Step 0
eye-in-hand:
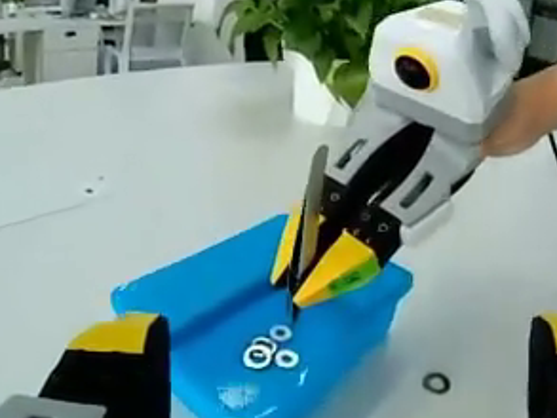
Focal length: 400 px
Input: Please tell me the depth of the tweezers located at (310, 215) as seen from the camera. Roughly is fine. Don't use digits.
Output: Twenty-one centimetres
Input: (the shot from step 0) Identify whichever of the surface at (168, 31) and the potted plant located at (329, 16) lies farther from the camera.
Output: The surface at (168, 31)
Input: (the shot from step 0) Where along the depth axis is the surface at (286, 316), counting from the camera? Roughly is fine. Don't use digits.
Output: Thirty centimetres
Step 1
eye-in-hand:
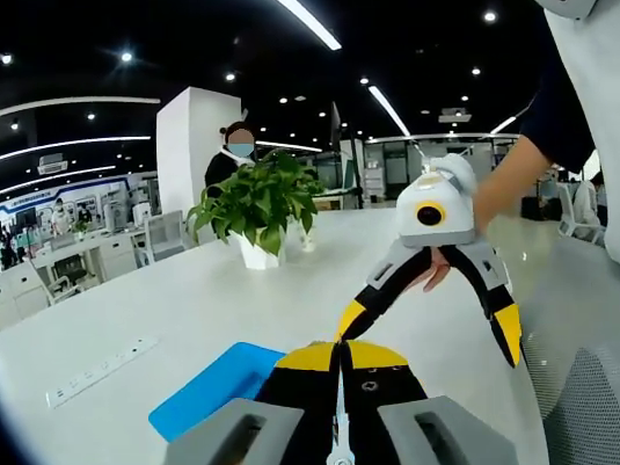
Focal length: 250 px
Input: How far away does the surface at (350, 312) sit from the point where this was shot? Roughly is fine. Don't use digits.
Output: Twenty-three centimetres
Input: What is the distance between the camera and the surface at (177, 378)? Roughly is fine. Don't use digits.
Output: Twenty-seven centimetres
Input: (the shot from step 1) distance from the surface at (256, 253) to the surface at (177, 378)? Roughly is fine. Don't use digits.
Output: Forty-six centimetres
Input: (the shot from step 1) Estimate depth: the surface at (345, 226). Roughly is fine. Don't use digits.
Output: One hundred twenty centimetres
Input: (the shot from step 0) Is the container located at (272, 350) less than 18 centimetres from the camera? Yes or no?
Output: No
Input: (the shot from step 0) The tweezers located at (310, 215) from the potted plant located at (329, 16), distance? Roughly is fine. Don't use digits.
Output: Forty-seven centimetres
